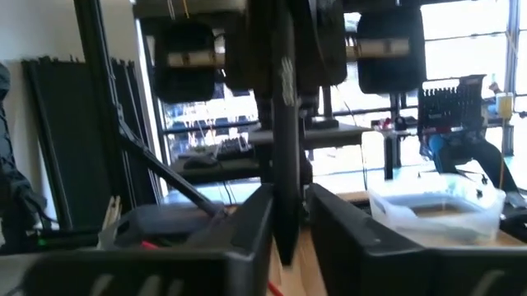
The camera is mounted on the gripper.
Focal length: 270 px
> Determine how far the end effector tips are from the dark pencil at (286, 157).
1.7 centimeters
